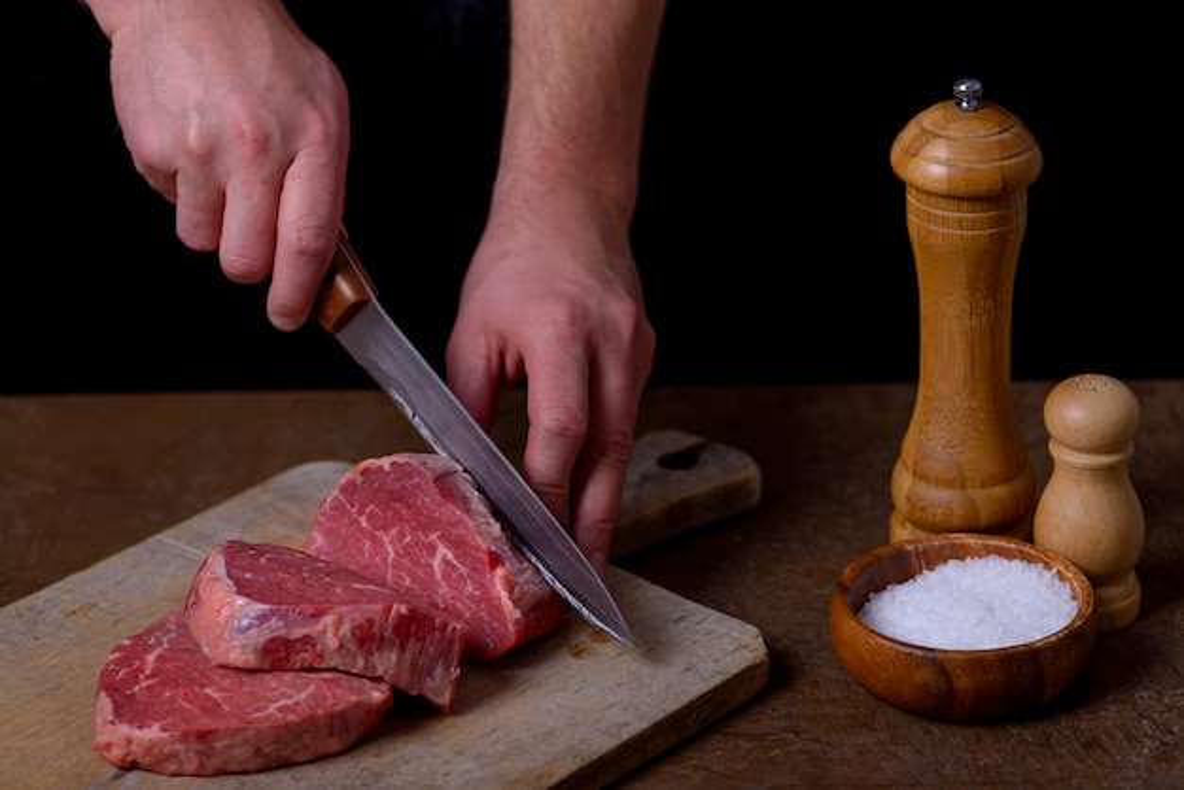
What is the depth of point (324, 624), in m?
1.191
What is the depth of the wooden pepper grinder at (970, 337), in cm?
126.7
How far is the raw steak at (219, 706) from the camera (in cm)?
116.9
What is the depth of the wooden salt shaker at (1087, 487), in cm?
125.2
